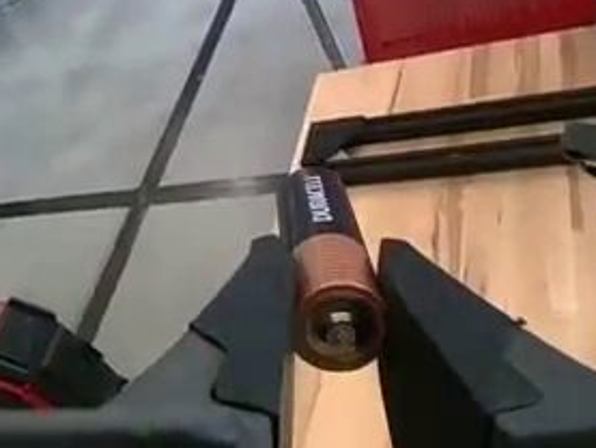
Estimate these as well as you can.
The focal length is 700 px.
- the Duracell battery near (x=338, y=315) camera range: 9 cm
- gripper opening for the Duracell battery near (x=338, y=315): 1 cm
